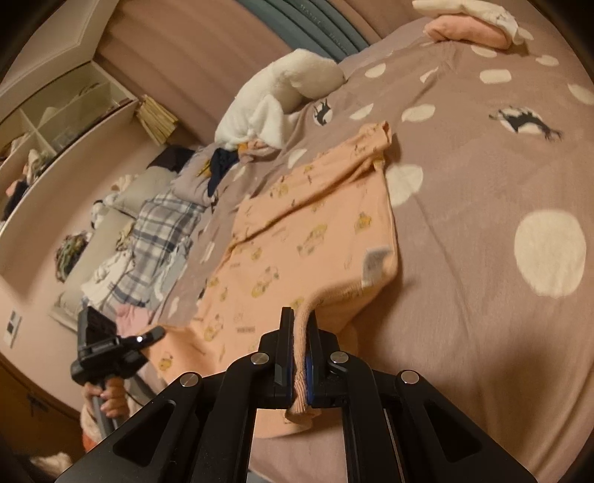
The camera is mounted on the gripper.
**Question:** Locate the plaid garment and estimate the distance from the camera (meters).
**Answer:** (156, 230), 0.854 m

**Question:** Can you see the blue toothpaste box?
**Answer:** no

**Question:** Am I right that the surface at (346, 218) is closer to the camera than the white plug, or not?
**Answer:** no white plug visible

